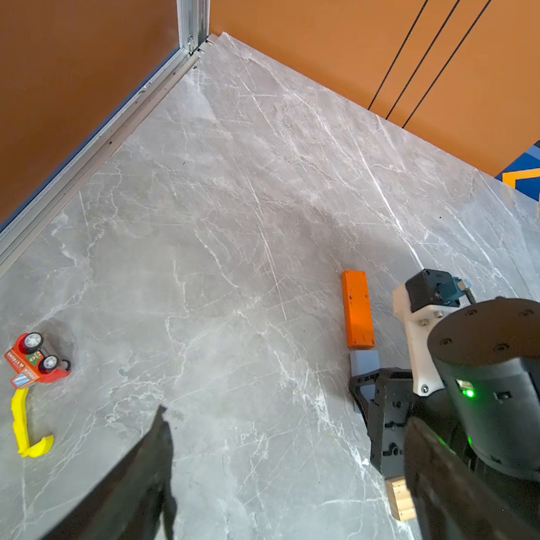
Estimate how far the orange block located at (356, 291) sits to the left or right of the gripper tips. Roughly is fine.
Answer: right by 3 inches
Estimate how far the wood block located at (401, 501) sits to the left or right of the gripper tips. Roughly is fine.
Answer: right by 4 inches
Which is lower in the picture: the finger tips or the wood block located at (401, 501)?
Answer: the wood block located at (401, 501)
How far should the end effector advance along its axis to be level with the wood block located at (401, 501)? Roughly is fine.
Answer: about 4 inches
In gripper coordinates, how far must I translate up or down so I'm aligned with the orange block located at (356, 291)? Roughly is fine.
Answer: down by 4 inches
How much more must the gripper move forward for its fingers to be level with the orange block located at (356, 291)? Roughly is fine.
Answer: about 10 inches
